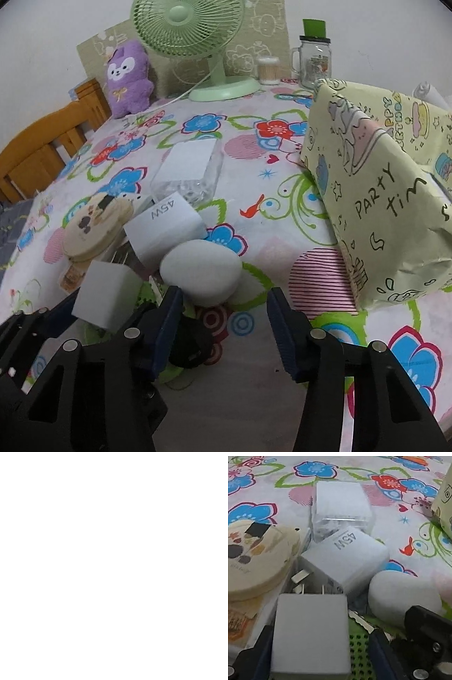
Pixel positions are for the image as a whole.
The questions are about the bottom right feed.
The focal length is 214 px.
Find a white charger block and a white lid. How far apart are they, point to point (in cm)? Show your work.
White charger block: at (310, 639), depth ≈ 10.1 cm
White lid: at (340, 507), depth ≈ 18.9 cm
Offset in the image plane ≈ 9.7 cm
Depth offset = 18.9 - 10.1 = 8.8 cm
Straight-line distance = √(offset in the image plane² + depth offset²) = √(9.7² + 8.8²) = 13.1 cm
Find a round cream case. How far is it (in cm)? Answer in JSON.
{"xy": [246, 559], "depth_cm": 14.0}
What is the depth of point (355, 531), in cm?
17.0
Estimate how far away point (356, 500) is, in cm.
19.8
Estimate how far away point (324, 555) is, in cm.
15.0
